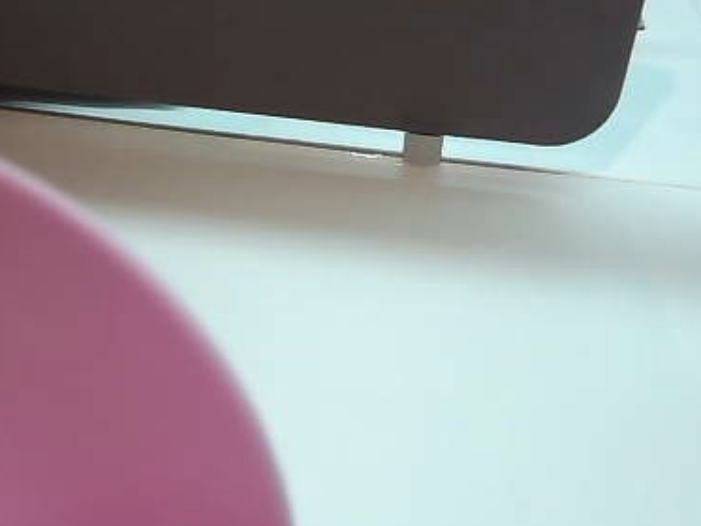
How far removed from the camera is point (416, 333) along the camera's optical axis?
392mm

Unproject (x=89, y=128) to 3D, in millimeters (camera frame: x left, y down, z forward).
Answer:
(168, -86, 547)

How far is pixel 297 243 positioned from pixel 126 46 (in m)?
0.169

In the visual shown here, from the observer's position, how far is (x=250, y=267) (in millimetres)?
430

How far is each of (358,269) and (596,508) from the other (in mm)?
171

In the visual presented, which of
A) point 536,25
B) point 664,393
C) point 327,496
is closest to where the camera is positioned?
point 327,496

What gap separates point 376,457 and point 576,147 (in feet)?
0.988

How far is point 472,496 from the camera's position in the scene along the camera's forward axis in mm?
314

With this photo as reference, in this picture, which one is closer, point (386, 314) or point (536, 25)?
point (386, 314)

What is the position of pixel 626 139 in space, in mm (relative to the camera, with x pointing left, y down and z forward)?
(-176, -78, 566)

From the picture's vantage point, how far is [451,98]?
494mm

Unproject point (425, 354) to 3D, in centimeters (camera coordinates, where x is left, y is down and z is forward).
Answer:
(-3.3, 4.1, 38.1)

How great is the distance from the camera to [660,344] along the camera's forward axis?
394mm

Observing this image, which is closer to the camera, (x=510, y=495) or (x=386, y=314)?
(x=510, y=495)

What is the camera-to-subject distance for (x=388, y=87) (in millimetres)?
496

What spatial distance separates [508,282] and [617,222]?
0.091m

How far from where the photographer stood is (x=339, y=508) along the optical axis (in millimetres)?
306

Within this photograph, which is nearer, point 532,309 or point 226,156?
point 532,309

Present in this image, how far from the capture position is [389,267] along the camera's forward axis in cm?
43.6

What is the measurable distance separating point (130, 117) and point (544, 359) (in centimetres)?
32.2

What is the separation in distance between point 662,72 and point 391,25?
0.283m

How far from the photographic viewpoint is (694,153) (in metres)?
0.555

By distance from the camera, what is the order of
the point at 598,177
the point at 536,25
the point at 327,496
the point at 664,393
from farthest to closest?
1. the point at 598,177
2. the point at 536,25
3. the point at 664,393
4. the point at 327,496
